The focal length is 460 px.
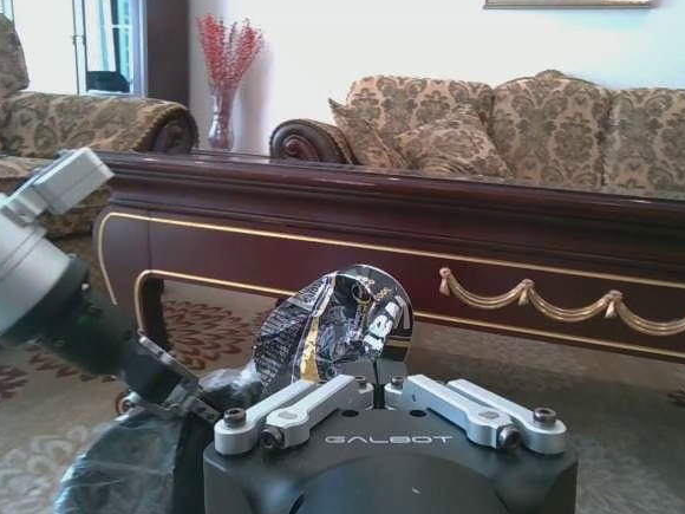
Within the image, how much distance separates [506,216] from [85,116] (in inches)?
57.47

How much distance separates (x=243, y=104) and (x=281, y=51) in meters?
0.400

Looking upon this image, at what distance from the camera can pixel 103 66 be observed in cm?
280.4

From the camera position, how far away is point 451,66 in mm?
2541

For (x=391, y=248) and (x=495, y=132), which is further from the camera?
(x=495, y=132)

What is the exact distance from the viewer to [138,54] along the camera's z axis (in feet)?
8.593

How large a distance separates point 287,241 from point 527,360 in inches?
35.93

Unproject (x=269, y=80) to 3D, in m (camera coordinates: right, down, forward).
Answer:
(-0.446, -1.082, 2.858)

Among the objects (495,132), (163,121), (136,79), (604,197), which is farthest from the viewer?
(136,79)

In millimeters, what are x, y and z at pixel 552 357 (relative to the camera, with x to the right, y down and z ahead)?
(621, 298, 1354)

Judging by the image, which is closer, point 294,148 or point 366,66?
point 294,148

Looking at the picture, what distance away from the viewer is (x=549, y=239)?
603mm

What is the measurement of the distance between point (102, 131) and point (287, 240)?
1.086 metres

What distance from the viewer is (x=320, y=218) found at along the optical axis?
2.275ft

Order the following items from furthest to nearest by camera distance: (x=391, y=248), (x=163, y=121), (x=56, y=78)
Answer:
(x=56, y=78)
(x=163, y=121)
(x=391, y=248)

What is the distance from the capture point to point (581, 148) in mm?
2129

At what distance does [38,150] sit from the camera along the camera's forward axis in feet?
5.028

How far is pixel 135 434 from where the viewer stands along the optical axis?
16.84 inches

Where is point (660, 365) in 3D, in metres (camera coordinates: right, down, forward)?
(0.935, 0.320, 1.330)

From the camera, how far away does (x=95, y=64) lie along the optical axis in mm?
2814

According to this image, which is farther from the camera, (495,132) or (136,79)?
(136,79)

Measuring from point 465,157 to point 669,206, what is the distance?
1.578 meters

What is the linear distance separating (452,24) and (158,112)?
174.1cm
